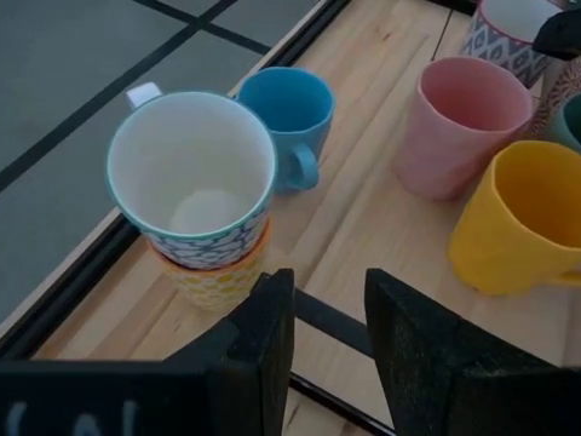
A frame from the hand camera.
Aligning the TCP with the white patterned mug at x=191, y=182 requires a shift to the left.
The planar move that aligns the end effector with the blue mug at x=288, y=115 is 23 mm to the left and 21 mm up.
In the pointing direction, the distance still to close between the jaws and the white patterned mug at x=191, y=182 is 146 mm.
